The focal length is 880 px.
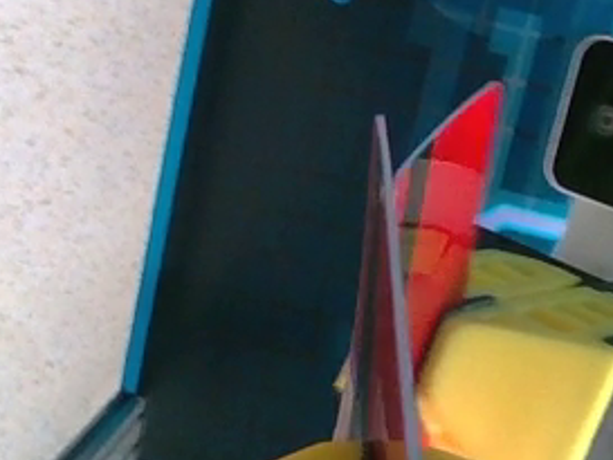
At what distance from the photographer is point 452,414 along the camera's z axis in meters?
0.149

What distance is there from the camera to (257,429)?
2.472ft

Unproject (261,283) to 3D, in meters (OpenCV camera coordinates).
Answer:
(-0.035, 0.043, 0.721)

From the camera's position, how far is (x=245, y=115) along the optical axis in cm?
69.1

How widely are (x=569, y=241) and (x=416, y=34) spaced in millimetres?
447

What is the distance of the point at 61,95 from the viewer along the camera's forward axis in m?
0.448

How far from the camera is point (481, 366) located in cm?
14.9

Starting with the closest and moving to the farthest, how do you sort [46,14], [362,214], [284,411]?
1. [46,14]
2. [362,214]
3. [284,411]

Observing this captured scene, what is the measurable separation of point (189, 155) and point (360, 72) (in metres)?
0.152

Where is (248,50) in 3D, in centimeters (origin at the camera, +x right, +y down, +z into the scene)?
(-4.5, -14.0, 67.9)

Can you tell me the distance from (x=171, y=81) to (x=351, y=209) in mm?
176

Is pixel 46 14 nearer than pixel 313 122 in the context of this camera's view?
Yes

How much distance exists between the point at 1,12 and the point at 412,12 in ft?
1.176

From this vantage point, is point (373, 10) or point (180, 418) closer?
point (373, 10)

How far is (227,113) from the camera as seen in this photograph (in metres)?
0.692

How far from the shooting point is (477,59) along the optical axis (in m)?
0.651

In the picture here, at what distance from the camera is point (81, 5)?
0.442 m
